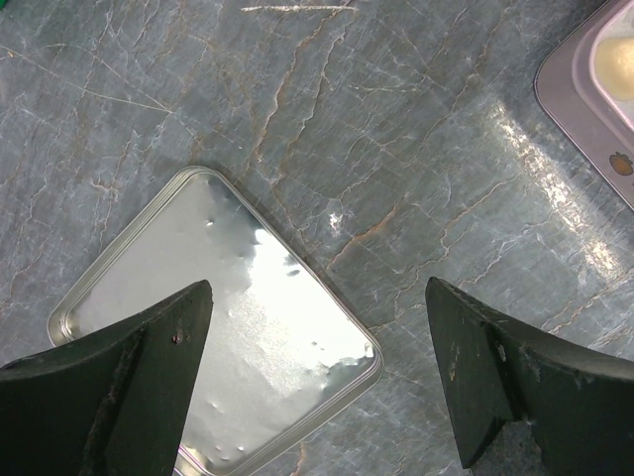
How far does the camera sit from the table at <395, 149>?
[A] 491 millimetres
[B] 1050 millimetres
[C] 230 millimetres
C

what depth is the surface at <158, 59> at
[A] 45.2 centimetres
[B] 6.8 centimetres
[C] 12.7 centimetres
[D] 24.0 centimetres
D

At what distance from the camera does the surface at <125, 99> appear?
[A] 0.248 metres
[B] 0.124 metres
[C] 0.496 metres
A

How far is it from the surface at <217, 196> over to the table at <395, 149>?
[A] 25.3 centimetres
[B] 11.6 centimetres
B

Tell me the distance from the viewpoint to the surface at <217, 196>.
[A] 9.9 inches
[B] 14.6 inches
A

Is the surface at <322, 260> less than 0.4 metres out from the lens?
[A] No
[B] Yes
B

